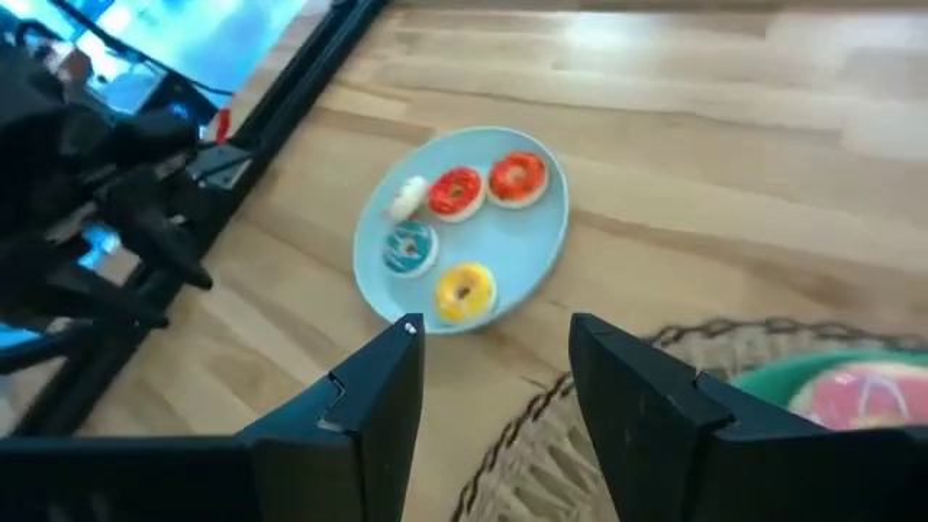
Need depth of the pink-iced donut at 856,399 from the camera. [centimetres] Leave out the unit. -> 20
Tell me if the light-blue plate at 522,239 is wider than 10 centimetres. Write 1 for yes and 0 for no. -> 1
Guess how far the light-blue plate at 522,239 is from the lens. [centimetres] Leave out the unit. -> 35
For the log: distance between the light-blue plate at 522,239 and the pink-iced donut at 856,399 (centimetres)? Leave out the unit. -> 21
